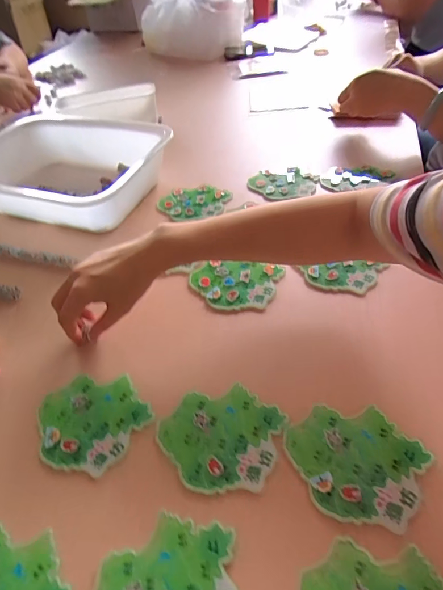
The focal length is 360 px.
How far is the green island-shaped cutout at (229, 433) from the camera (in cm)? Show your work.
Endpoints: (158, 426), (284, 425)
Real size ≈ 11.6 cm
Apparent size = √((284 − 158)² + (426 − 425)²) = 126 px
Depth = focal length × real size / apparent size = 360 × 11.6 / 126 = 33.1 cm
